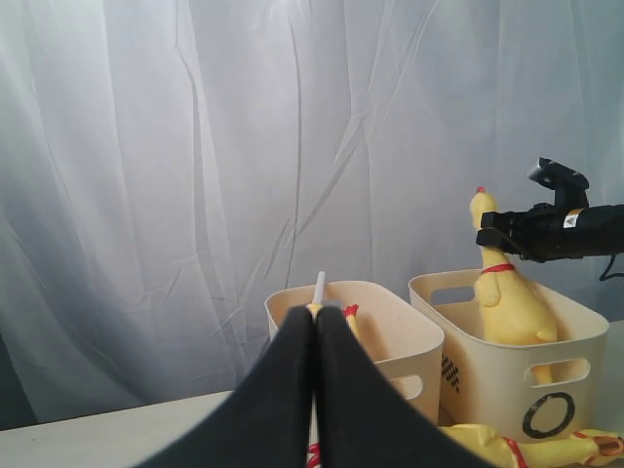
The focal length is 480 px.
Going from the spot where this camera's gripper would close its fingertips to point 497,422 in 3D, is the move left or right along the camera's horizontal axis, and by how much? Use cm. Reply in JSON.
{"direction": "right", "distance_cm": 20.5}

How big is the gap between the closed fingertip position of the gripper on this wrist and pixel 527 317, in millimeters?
541

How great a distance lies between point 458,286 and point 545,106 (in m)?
0.378

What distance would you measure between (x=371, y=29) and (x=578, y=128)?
434 mm

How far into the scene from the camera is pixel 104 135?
74.4 cm

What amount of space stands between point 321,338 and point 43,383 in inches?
38.01

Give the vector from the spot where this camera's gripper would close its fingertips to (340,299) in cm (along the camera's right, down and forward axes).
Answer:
(4.4, 10.2, 60.8)

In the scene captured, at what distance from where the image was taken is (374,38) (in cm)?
78.2

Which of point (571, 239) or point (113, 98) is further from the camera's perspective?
point (113, 98)

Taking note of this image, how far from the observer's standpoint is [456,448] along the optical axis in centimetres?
6.3

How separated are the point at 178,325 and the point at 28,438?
0.274m

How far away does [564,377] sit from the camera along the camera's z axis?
0.540m

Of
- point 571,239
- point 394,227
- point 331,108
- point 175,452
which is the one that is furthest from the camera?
point 394,227

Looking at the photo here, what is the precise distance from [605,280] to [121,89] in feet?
3.203

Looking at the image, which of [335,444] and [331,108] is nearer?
[335,444]

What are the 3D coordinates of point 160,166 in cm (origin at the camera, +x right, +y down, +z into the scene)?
(-24.0, -7.3, 76.8)

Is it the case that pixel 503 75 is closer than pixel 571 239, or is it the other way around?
pixel 571 239

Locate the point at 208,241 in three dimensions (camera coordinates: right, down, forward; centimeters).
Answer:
(-17.3, 5.0, 81.0)

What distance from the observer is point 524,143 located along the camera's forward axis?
880 millimetres

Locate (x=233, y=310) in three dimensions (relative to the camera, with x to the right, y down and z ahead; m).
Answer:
(-0.136, 0.174, 0.847)

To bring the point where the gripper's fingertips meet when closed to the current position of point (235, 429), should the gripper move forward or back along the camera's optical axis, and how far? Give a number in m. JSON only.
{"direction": "back", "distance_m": 0.053}

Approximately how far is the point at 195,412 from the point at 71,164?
0.416 metres

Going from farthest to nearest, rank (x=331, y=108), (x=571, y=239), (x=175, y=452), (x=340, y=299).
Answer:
(x=331, y=108)
(x=340, y=299)
(x=571, y=239)
(x=175, y=452)

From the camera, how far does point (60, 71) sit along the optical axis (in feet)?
2.339

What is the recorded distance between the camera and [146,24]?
71.7cm

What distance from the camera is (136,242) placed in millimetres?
792

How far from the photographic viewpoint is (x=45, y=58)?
0.705 m
